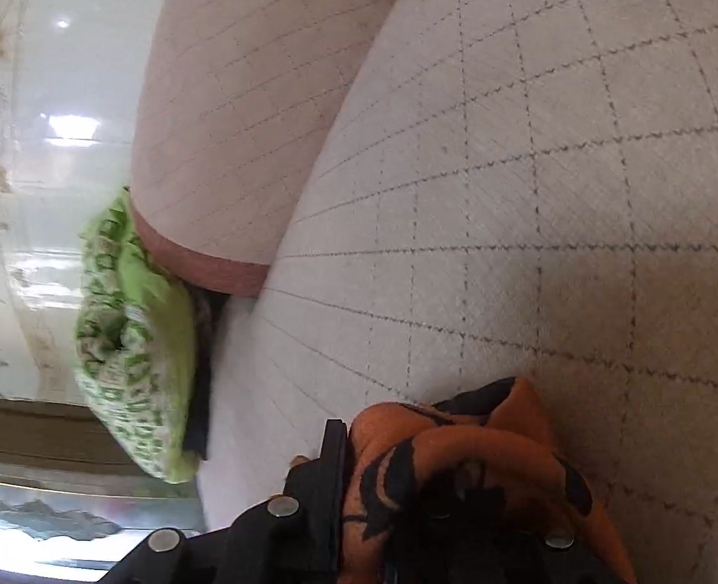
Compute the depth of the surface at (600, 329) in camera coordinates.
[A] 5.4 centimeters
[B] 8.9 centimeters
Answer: [B]
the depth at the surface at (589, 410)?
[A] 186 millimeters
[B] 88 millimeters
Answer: [B]
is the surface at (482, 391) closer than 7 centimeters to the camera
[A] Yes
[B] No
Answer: [B]
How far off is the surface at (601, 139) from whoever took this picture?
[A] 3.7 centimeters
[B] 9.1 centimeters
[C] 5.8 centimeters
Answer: [B]
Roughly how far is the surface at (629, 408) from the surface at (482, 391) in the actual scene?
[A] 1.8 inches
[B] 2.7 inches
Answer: [A]
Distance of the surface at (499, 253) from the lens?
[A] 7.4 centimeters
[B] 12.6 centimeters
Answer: [B]
